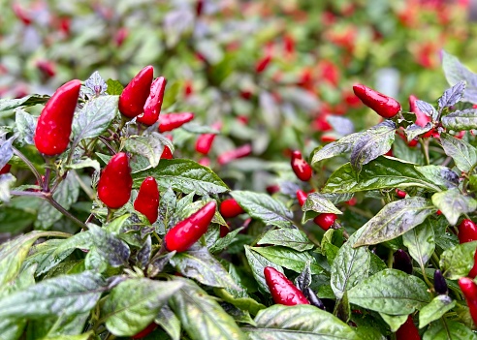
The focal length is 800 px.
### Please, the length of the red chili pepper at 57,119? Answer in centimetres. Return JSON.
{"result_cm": 3.4}

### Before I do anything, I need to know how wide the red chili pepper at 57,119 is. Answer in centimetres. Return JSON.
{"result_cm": 1.4}

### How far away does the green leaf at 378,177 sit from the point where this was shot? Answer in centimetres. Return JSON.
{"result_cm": 37.9}

